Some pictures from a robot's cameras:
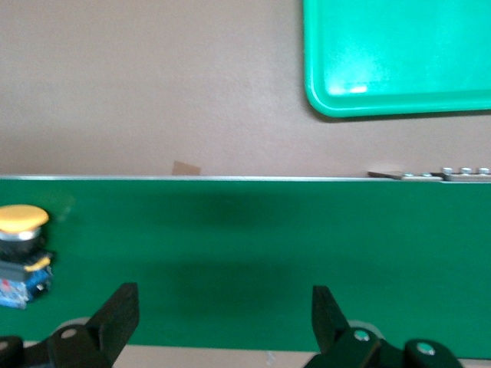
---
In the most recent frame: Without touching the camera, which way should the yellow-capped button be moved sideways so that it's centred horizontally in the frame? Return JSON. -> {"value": "right"}
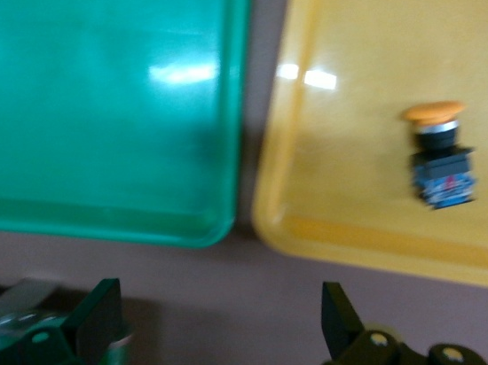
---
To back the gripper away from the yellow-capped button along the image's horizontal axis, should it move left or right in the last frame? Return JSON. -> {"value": "left"}
